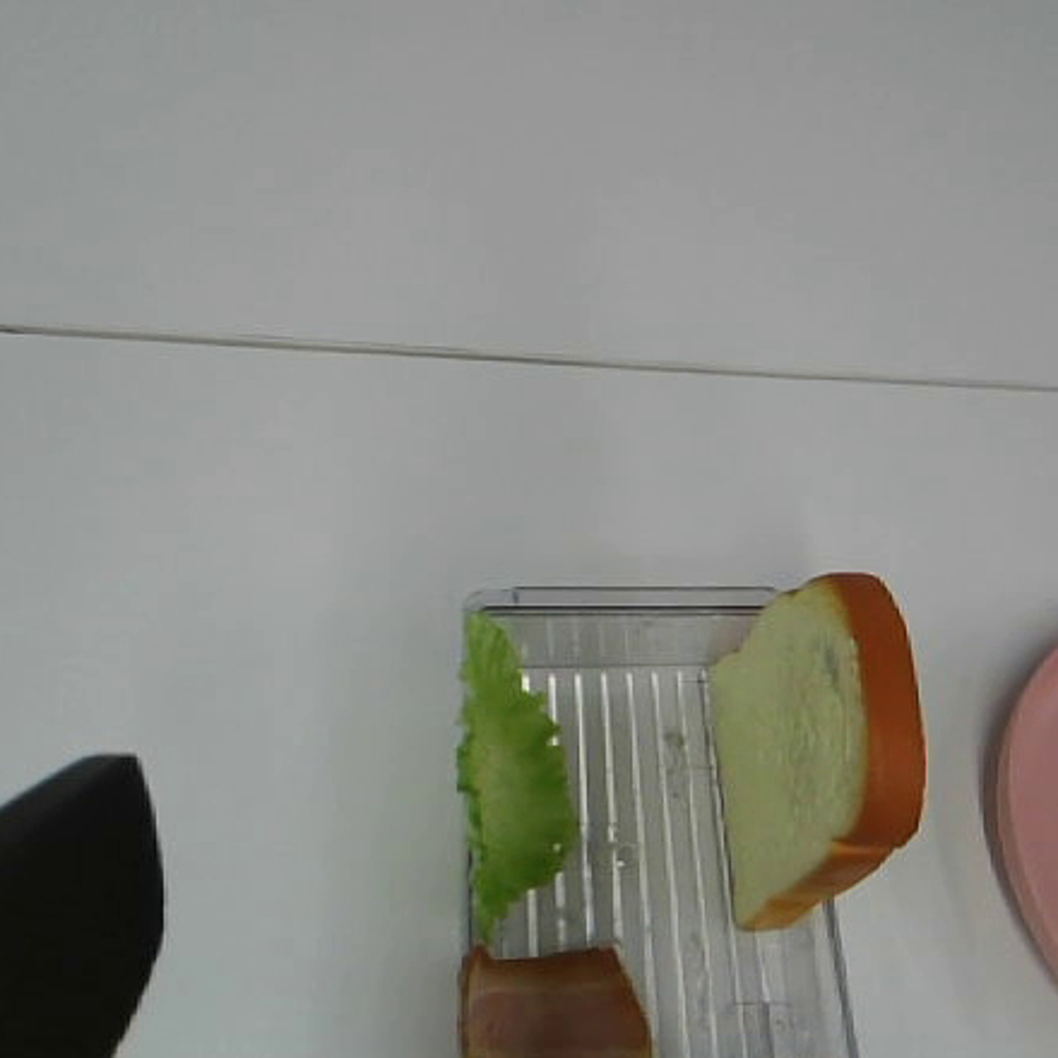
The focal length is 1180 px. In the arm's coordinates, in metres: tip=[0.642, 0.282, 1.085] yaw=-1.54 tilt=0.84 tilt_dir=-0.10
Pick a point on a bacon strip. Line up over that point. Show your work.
Bacon strip: at (551, 1023)
Spot straight below the gripper: (470, 1034)
Error right in the image ~ 0.030 m
Error up in the image ~ 0.005 m
Image right, in the arm's axes = (cos(yaw), sin(yaw)) = (cos(-1.54), sin(-1.54)) = (0.031, -1.000)
Image up, in the arm's axes = (-sin(yaw), cos(yaw)) = (1.000, 0.031)
Move = error right * image right + error up * image up = 0.030 * (0.031, -1.000) + 0.005 * (1.000, 0.031) = (0.006, -0.030) m
New position = tip + move = (0.642, 0.282) + (0.006, -0.030) = (0.648, 0.252) m
Length of the move = sqrt(0.006**2 + (-0.030)**2) = 0.031 m
Lined up before moving (within 0.02 m)? 0.031 >= 0.02, so no
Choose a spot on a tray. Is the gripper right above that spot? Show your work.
Tray: at (749, 1015)
Spot straight below the gripper: (470, 1034)
Error right in the image ~ 0.105 m
Error up in the image ~ 0.010 m
Image right, in the arm's axes = (cos(yaw), sin(yaw)) = (cos(-1.54), sin(-1.54)) = (0.031, -1.000)
Image up, in the arm's axes = (-sin(yaw), cos(yaw)) = (1.000, 0.031)
Move = error right * image right + error up * image up = 0.105 * (0.031, -1.000) + 0.010 * (1.000, 0.031) = (0.013, -0.105) m
New position = tip + move = (0.642, 0.282) + (0.013, -0.105) = (0.655, 0.177) m
Length of the move = sqrt(0.013**2 + (-0.105)**2) = 0.106 m
Lined up (within 0.02 m)? 0.106 >= 0.02, so no
